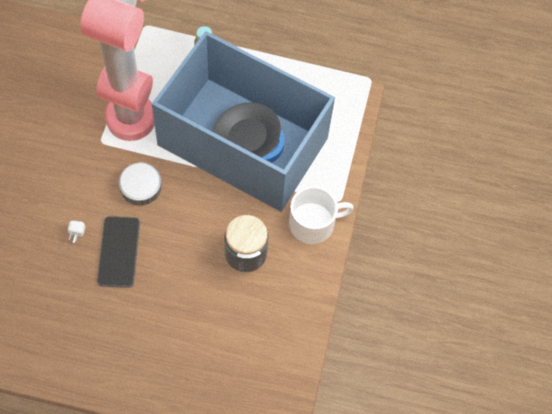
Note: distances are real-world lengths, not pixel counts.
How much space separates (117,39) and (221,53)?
0.327m

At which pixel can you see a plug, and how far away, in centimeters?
(76,229), 197.4 centimeters

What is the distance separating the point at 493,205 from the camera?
8.992 ft

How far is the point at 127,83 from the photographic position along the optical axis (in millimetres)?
1925

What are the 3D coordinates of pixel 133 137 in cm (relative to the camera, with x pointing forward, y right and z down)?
(207.5, -29.7, -14.4)

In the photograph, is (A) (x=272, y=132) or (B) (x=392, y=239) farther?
(B) (x=392, y=239)

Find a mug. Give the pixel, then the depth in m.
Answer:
(315,214), 2.033 m

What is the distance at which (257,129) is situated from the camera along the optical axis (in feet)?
6.797

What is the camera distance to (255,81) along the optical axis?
6.756 ft

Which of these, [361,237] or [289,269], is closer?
[289,269]

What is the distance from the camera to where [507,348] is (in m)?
2.569

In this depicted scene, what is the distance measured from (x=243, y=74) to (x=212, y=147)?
19.9 cm

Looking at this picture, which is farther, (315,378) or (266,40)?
(266,40)

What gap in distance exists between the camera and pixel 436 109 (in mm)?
2863

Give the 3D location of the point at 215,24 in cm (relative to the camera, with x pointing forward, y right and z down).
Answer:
(295.7, -18.0, -54.1)

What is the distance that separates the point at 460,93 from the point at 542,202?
15.75 inches

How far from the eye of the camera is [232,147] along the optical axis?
1.908 m

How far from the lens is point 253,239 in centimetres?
189.9

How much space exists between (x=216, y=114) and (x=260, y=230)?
1.118ft
